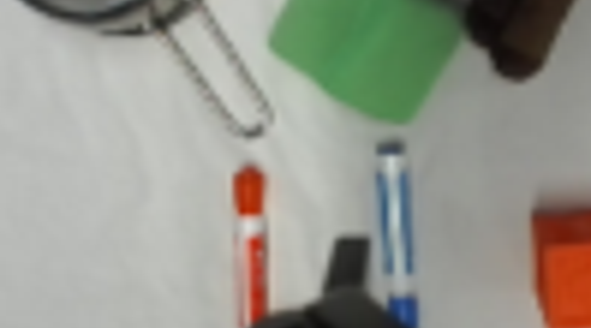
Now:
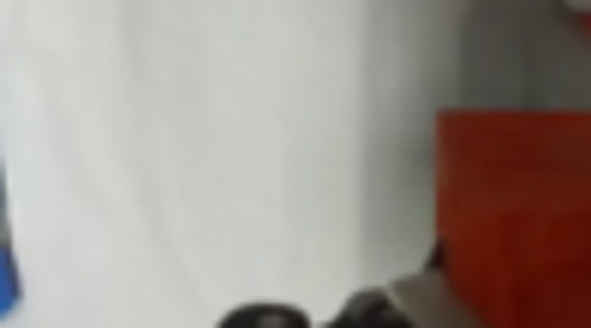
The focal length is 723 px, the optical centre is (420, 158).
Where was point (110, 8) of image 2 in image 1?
[484, 155]
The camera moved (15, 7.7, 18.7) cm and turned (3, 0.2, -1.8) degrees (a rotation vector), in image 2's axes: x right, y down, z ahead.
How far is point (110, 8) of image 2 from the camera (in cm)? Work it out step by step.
In image 1: (484, 155)
Lens distortion: small
Without the rotation = (484, 155) rotated by (-3, -0.2, 1.8) degrees = (481, 195)
Parallax in x = 481 - 110 = 371 px
Pixels from centre = 481 - 420 = 61 px
Depth = (focal length * move right - pixels from centre * move ahead) / parallax = (723 * 15 - 61 * 18.7) / 371 = (10845 - 1140.7) / 371 = 9704.3 / 371 = 26.2 cm
